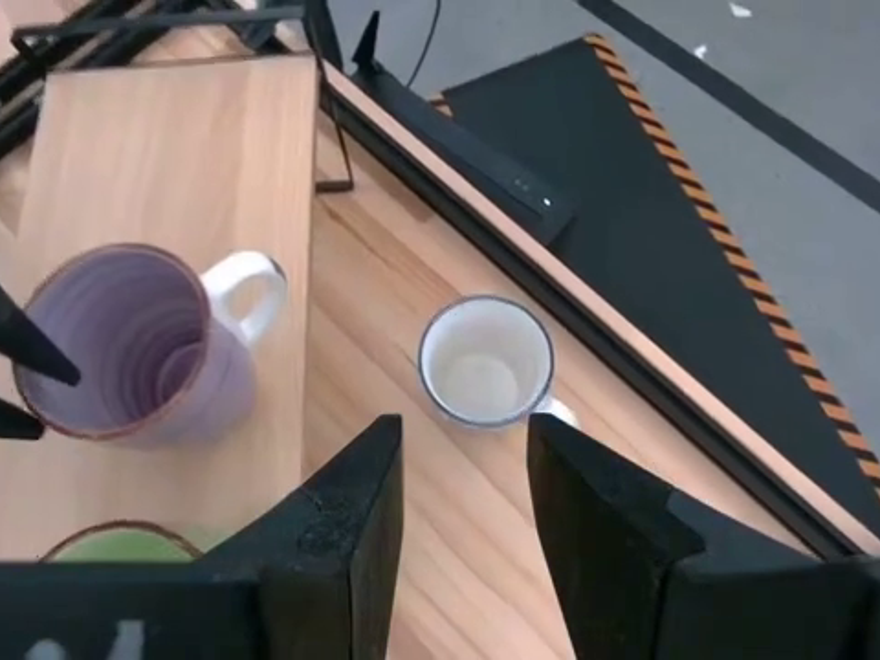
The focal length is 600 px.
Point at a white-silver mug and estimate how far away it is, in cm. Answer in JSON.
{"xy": [486, 360], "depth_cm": 38.9}
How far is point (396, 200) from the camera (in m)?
0.545
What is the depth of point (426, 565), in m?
0.451
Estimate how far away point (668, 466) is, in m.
0.460
